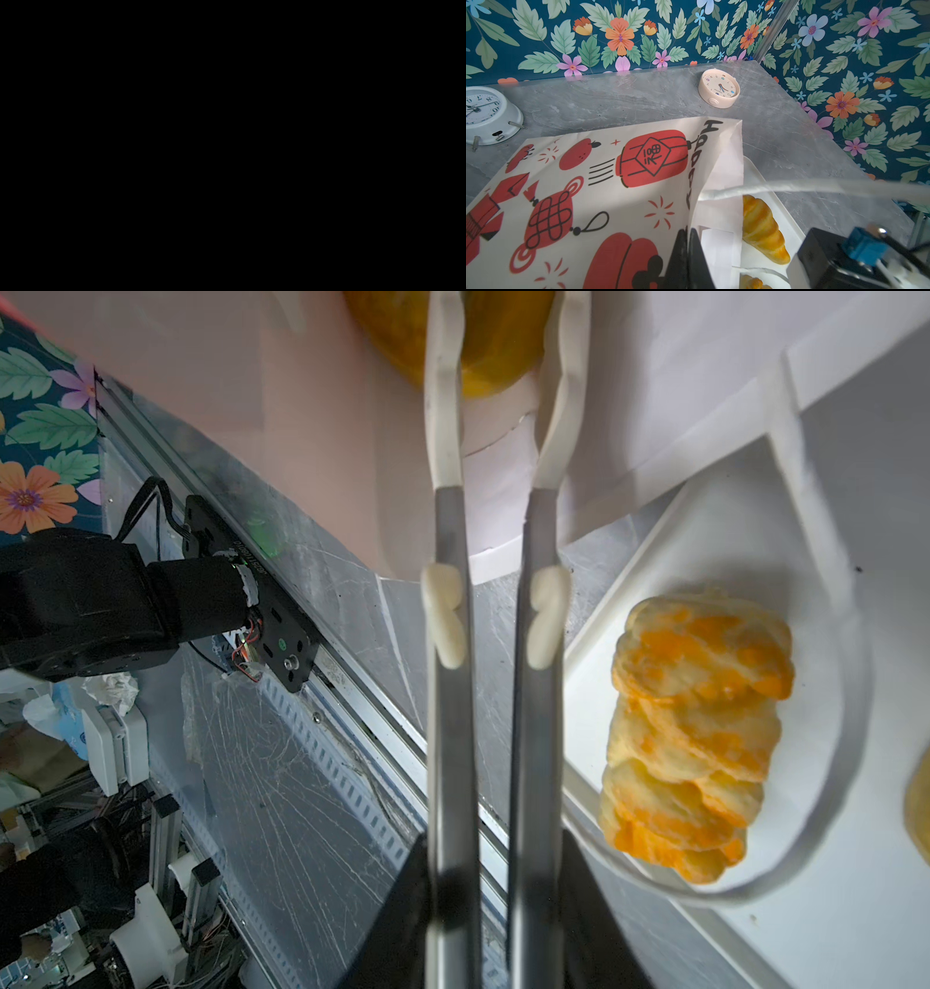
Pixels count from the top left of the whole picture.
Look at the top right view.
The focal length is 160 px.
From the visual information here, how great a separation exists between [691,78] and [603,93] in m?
0.264

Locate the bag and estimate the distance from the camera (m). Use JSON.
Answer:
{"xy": [591, 187], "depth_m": 0.163}

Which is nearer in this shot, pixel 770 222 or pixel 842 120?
pixel 770 222

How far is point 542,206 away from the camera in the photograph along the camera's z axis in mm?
166

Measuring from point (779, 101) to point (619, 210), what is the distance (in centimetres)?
63.6

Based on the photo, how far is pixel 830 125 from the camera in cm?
60.3

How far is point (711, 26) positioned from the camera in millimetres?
517

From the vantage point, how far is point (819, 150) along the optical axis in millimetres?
505

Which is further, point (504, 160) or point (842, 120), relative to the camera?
point (842, 120)

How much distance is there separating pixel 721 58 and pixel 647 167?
24.63 inches

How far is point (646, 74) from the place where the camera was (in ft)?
1.551

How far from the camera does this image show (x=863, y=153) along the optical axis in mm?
550

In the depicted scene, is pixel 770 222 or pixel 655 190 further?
pixel 770 222

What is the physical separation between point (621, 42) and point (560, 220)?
42.5 cm

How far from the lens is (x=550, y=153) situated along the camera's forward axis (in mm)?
224

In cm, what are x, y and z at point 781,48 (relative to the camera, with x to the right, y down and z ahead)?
(38.3, -38.2, 66.6)

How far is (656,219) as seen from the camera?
0.128 m

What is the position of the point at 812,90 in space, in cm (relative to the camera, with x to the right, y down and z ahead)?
(47.5, -20.5, 62.1)
